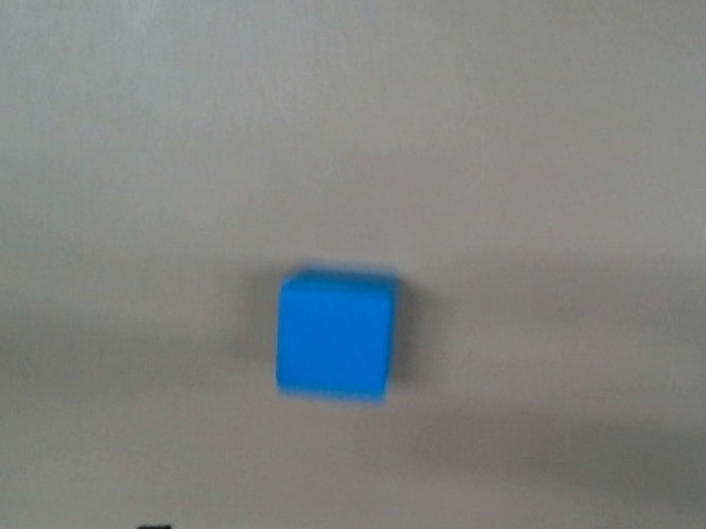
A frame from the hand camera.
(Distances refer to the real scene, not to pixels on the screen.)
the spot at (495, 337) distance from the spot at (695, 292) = 10.6 cm
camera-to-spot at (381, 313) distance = 31.9 cm
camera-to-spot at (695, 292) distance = 34.7 cm
